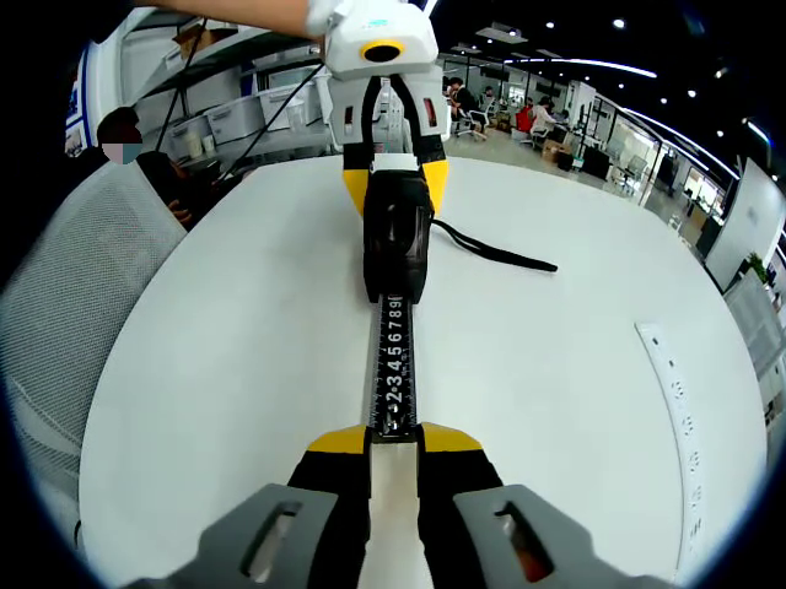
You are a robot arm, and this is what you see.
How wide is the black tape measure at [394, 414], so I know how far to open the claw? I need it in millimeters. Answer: 21 millimeters
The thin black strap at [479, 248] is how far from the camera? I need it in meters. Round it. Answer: 0.25 meters
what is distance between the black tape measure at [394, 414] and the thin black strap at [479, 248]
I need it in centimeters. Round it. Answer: 19 centimeters
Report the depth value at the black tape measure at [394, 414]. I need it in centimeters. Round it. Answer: 12 centimeters
